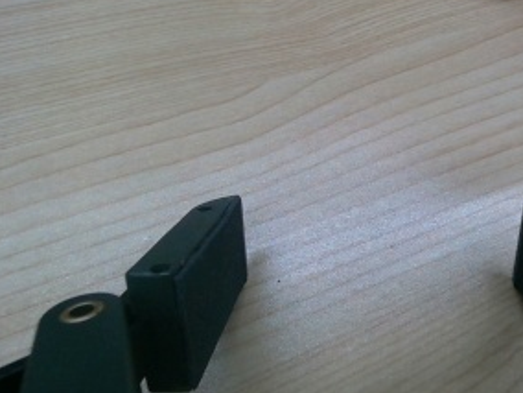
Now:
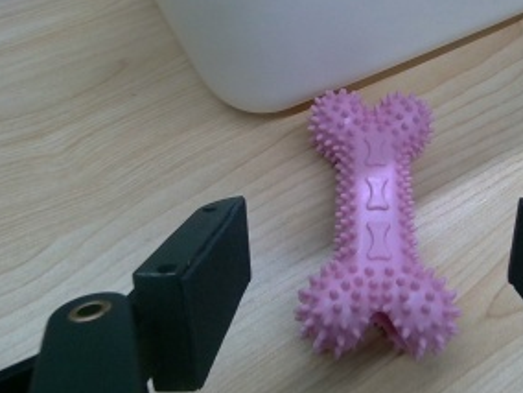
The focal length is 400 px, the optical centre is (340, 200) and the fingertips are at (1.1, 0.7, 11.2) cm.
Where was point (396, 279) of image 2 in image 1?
out of view
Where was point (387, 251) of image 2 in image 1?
out of view
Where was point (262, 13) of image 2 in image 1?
out of view
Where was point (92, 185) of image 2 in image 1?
[308, 32]
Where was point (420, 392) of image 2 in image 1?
out of view
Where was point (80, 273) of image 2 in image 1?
[297, 122]
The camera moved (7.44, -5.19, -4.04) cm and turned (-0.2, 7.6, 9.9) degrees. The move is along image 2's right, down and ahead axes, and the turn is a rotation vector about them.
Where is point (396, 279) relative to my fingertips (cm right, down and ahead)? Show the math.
Match in image 1: out of view, so can't triangulate
Depth by eye ≈ 13.9 cm
Right of the camera = (x - centre x) * depth / focal length = (396 - 340) * 13.9 / 400 = 1.9 cm
Down from the camera = (y - centre y) * depth / focal length = (279 - 200) * 13.9 / 400 = 2.7 cm
From the fingertips = (right, down, depth) - fingertips = (1.9, 2.7, 13.9) - (1.1, 0.7, 11.2) = (0.8, 2.0, 2.7) cm
Between the fingers? no
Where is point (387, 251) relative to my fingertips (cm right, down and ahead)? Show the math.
Match in image 1: out of view, so can't triangulate
Depth by eye ≈ 14.4 cm
Right of the camera = (x - centre x) * depth / focal length = (387 - 340) * 14.4 / 400 = 1.7 cm
Down from the camera = (y - centre y) * depth / focal length = (251 - 200) * 14.4 / 400 = 1.8 cm
From the fingertips = (right, down, depth) - fingertips = (1.7, 1.8, 14.4) - (1.1, 0.7, 11.2) = (0.6, 1.1, 3.2) cm
Between the fingers? no
